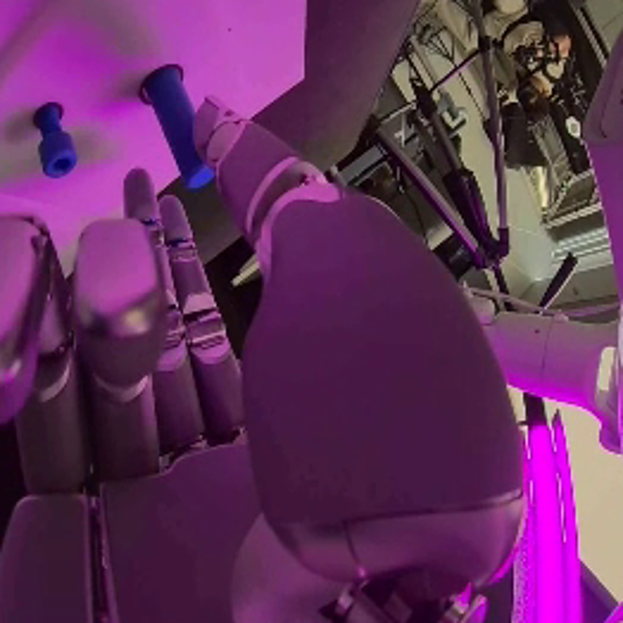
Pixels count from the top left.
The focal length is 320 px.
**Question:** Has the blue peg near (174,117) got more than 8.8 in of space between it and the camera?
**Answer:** No.

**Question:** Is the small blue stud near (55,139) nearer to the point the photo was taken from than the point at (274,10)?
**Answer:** Yes.

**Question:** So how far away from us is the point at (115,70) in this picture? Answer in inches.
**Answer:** 3.6 in.

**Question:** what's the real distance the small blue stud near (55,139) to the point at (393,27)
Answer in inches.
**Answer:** 10.7 in.

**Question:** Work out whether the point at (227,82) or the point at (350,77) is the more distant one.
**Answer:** The point at (350,77).

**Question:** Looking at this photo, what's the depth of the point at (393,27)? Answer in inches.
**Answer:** 9.3 in.

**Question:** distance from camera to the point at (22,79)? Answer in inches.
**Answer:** 2.5 in.

